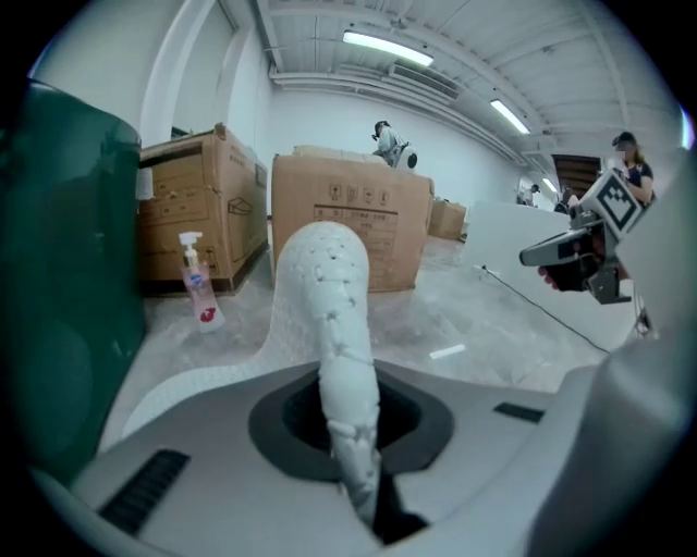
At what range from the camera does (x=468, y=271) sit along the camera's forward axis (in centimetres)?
101.8

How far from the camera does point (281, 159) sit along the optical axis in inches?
15.11

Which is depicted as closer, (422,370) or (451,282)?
(422,370)

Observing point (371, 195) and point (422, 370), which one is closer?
point (422, 370)

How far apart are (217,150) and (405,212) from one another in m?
0.605

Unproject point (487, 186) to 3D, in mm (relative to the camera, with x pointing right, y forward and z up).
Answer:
(3494, 3031, 2300)

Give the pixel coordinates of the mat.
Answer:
(332, 316)

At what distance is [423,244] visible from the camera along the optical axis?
0.589 m

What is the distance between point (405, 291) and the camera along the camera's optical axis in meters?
0.664

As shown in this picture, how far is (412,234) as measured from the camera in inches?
21.99

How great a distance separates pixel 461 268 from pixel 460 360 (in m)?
0.969

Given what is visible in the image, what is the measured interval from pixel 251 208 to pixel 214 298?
0.476 m

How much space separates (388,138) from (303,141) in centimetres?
156.2

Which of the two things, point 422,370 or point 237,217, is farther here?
point 237,217

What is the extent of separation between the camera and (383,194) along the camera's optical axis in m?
0.479

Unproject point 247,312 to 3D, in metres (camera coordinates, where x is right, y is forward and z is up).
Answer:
(-0.296, 0.443, -0.102)

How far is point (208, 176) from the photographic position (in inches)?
12.96

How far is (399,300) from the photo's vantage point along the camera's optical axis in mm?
594
